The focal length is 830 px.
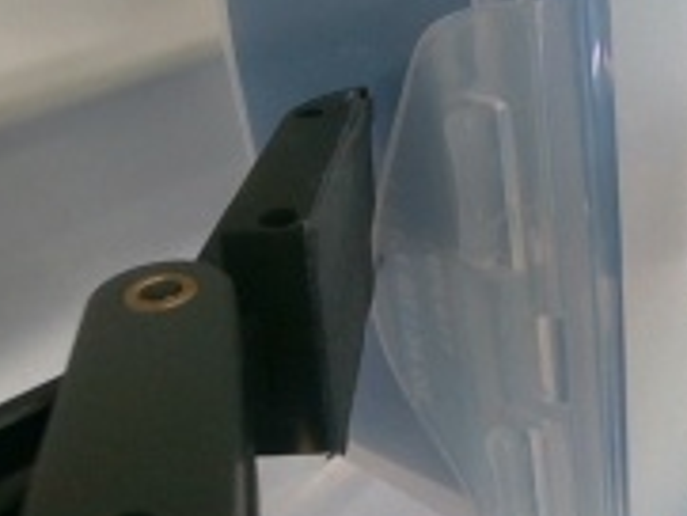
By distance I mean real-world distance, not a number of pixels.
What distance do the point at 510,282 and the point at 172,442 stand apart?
0.052 meters

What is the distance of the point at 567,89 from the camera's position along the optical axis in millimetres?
86

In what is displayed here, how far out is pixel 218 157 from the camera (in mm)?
199

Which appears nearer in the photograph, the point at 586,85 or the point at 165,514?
the point at 165,514

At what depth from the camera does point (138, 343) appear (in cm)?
7.0

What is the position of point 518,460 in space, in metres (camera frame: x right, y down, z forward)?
(0.024, 0.028, 0.114)

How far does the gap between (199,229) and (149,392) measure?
0.127m

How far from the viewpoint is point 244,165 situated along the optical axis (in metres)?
0.201

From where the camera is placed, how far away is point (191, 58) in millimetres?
204

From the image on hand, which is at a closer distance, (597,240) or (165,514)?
(165,514)

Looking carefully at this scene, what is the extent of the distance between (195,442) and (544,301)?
51mm

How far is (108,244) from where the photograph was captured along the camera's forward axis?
18.0 cm

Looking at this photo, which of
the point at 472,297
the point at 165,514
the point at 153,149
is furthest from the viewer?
the point at 153,149

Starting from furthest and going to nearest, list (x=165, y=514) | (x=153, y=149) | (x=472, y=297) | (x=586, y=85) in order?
(x=153, y=149), (x=472, y=297), (x=586, y=85), (x=165, y=514)

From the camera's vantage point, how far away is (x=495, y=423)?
113mm

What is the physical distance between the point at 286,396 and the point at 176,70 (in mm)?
135

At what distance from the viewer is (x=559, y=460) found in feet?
0.350

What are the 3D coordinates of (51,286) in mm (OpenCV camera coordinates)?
(-55, 5, 171)

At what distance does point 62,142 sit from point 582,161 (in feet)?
0.420

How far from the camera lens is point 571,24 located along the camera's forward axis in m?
0.083

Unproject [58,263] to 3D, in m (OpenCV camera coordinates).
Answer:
(-0.054, 0.001, 0.174)

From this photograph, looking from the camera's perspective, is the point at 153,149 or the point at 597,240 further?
the point at 153,149

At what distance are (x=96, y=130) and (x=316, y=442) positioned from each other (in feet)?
0.402
